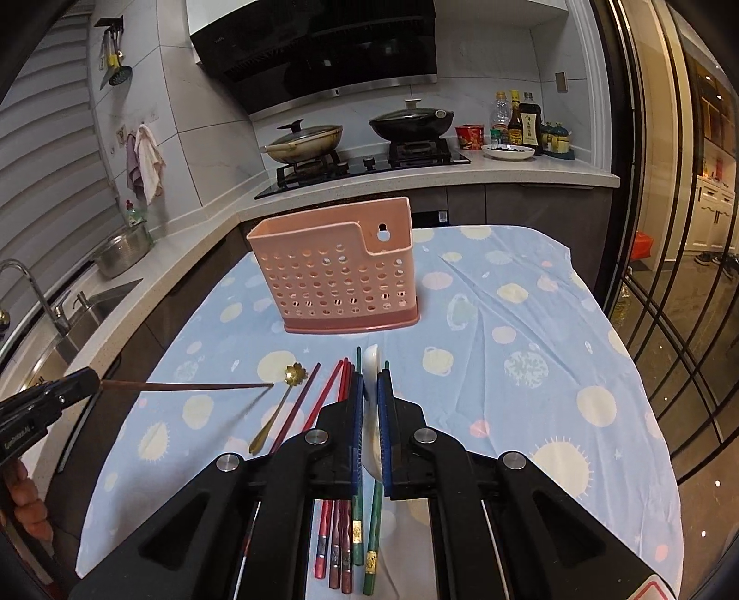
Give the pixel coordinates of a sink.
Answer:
[93,304]

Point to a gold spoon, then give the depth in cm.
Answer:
(277, 411), 28.3 cm

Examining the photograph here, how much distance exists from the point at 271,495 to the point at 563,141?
50.31 inches

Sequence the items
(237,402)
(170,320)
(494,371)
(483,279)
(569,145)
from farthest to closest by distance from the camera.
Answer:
(569,145)
(170,320)
(483,279)
(237,402)
(494,371)

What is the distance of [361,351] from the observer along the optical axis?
33.4 centimetres

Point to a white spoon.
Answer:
(372, 416)

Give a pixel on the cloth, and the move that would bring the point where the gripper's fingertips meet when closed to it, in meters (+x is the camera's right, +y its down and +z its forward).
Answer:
(530,323), offset (0.196, -0.020, 0.186)

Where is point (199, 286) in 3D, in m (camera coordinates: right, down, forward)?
(-0.467, -0.064, 0.678)

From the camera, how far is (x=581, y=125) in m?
0.701

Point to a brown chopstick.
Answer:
[208, 387]

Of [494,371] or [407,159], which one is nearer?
[494,371]

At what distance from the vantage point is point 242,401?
29.8 centimetres

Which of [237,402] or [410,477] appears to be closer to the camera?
[410,477]

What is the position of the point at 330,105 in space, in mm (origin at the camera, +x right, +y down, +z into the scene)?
(-192, -951, 1068)

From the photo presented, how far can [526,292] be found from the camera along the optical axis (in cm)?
36.2

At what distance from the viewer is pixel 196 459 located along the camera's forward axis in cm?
23.8

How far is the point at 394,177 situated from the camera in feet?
2.481

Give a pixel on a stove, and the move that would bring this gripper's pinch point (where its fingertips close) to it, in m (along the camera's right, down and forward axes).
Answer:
[370,166], offset (-0.005, -0.514, 0.740)

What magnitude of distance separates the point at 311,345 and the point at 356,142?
1178 millimetres

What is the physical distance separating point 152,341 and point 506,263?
2.393ft

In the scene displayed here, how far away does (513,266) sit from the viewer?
0.419 m

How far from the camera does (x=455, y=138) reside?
1066mm

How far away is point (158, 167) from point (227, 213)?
348mm
